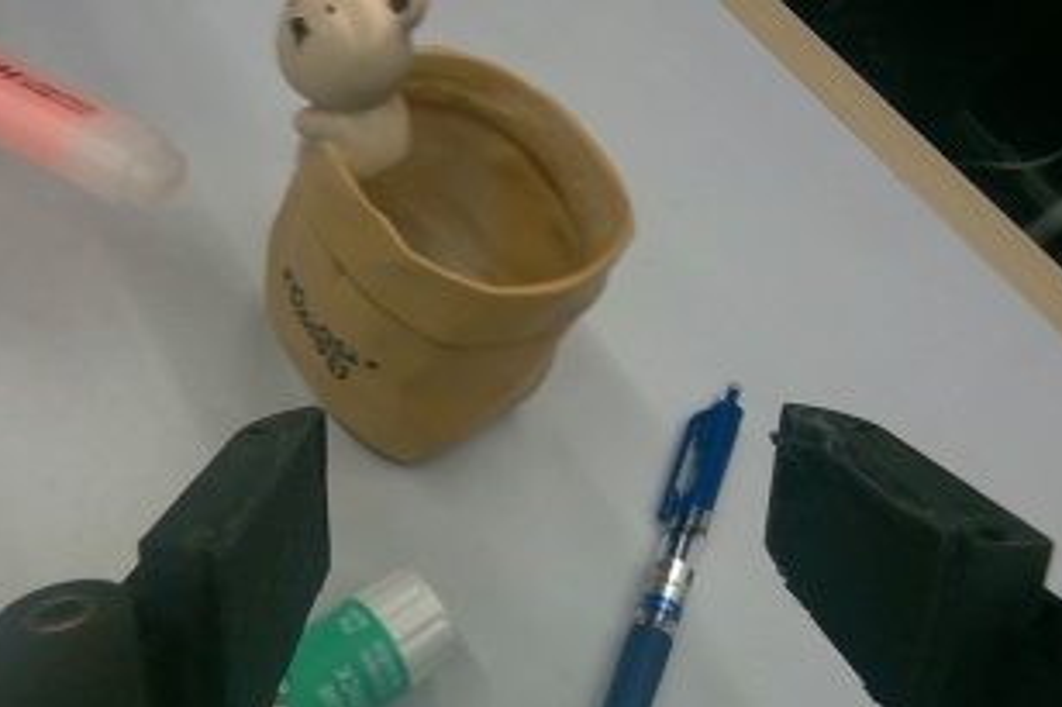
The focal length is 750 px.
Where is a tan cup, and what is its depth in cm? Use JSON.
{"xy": [405, 274], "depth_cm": 14.9}
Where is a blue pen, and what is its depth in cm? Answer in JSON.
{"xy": [705, 456], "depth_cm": 23.0}
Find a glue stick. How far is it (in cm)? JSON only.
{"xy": [377, 643], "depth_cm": 15.6}
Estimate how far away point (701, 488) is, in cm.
22.2
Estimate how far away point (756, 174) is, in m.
0.332
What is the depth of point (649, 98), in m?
0.339
